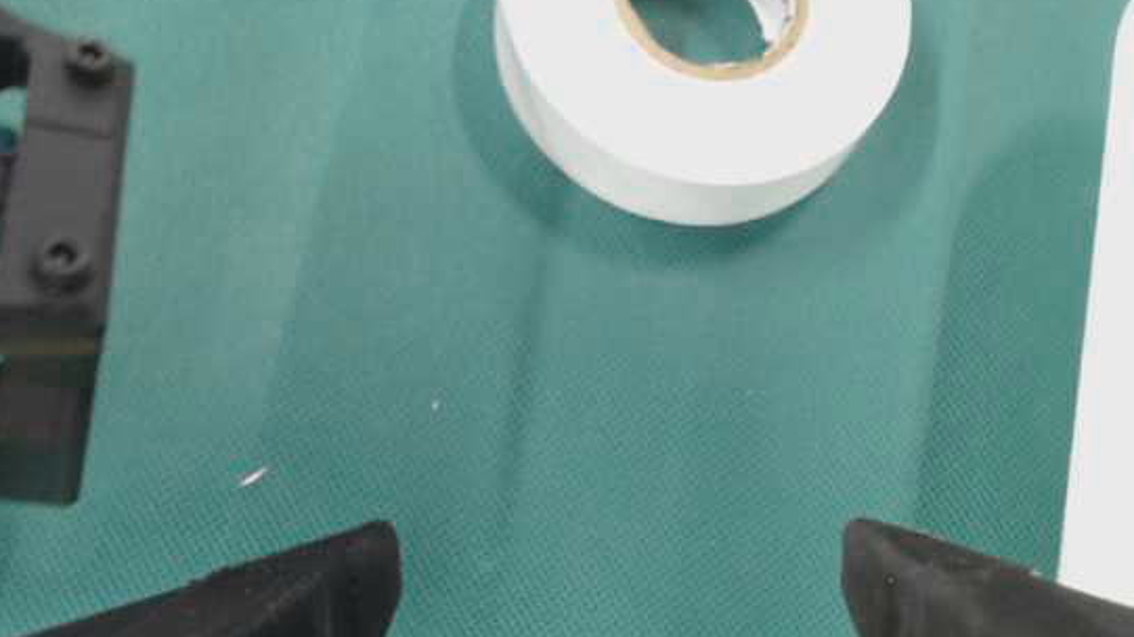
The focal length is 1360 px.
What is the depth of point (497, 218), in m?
0.25
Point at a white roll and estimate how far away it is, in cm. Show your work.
Location: (699, 80)
Edges: (512, 105), (885, 105)
Size in pixels = 885 − 512 = 373 px
Real size ≈ 6.8 cm
Depth = focal length × real size / size in pixels = 1360 × 6.8 / 373 = 24.8 cm
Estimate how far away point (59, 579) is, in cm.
22.6
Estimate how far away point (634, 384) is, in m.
0.25
